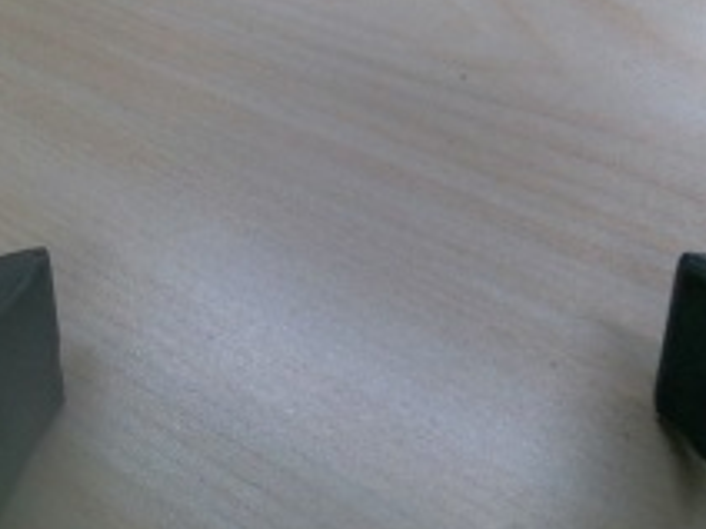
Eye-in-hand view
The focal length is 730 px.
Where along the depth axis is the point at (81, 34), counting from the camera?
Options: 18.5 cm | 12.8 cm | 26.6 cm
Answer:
12.8 cm
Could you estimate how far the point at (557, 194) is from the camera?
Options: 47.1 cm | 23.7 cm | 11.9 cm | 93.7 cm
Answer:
11.9 cm
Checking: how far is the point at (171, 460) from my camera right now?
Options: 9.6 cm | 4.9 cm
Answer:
9.6 cm
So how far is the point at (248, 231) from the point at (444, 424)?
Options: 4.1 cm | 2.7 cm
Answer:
4.1 cm
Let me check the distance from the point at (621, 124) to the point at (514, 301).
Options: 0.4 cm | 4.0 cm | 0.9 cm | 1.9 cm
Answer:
4.0 cm
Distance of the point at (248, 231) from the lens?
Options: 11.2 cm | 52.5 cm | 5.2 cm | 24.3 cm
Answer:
11.2 cm
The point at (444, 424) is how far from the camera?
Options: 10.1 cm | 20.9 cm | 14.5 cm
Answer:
10.1 cm
